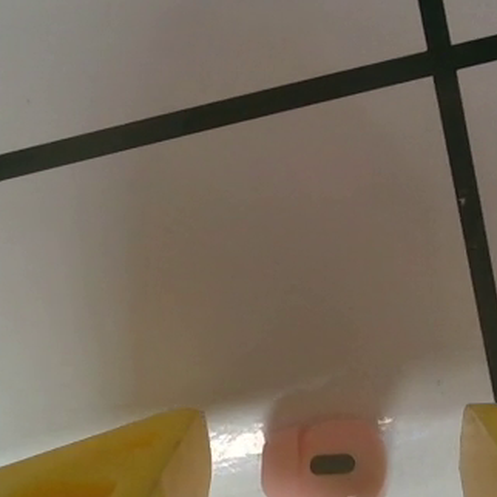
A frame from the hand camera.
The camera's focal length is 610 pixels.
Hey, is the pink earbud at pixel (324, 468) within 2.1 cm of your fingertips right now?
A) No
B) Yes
B
